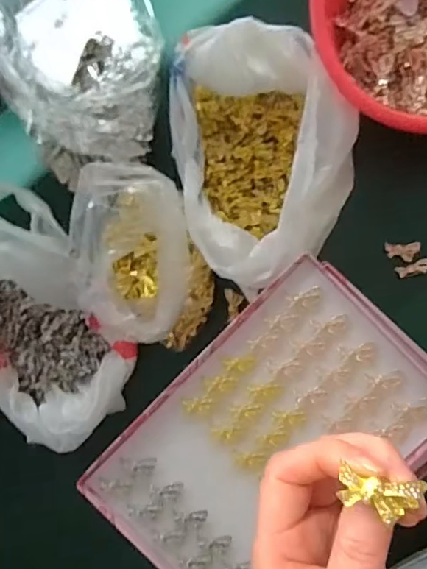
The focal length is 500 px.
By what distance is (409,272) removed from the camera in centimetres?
46.0

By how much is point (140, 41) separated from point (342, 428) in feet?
1.32

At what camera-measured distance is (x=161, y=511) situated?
431mm

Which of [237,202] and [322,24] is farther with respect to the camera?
[237,202]

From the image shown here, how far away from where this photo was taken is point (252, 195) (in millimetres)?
504

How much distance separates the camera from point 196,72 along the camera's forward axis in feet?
1.59

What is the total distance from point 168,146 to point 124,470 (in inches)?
11.65

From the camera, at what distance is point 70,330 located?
53.5cm

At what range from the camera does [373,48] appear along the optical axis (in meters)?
0.48

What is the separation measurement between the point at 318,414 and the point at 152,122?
0.32 meters

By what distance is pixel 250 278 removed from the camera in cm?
46.4

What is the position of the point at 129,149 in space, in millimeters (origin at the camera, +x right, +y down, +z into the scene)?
(-70, -116, 532)

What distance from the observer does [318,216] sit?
18.35 inches

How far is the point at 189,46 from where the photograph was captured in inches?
19.17

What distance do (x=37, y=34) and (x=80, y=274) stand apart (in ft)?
0.74

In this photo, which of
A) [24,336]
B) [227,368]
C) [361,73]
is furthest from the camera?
[24,336]

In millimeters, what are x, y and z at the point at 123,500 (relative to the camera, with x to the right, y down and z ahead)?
(-80, 195, 436)

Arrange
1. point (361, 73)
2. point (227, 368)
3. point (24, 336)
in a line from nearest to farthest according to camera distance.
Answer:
point (227, 368)
point (361, 73)
point (24, 336)

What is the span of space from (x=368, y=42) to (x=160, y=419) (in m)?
0.38

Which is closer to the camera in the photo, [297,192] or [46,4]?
[297,192]

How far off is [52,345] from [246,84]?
0.30 m

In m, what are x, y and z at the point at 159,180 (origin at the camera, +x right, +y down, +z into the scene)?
(-0.037, -0.076, 0.445)

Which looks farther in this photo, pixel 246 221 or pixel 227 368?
pixel 246 221
